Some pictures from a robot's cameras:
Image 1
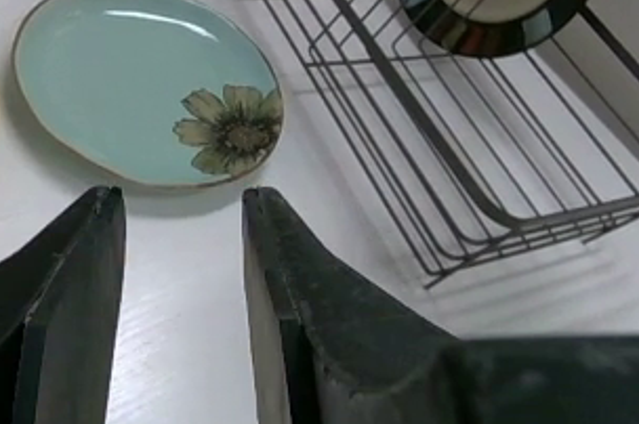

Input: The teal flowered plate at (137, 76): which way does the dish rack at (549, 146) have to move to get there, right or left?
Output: left
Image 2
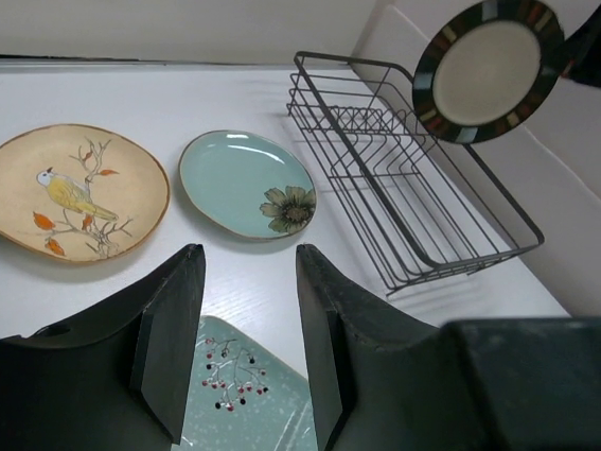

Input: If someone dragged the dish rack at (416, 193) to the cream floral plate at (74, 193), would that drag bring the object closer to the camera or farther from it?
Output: closer
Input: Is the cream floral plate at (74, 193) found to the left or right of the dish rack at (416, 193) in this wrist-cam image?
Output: left
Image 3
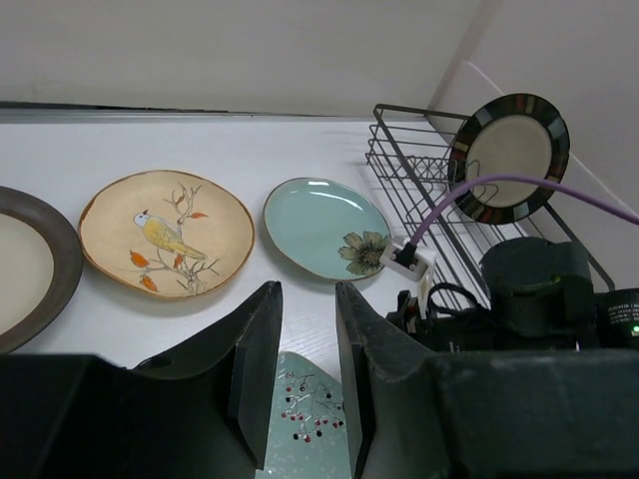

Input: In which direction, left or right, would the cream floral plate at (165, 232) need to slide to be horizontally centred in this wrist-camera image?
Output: right
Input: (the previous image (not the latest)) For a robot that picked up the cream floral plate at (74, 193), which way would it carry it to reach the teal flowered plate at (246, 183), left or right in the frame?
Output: right
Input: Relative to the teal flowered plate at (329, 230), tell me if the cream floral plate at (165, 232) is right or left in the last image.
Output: left
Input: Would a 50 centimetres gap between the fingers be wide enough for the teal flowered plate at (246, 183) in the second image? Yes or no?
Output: yes
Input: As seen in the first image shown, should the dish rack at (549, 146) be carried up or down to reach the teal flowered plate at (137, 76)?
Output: up
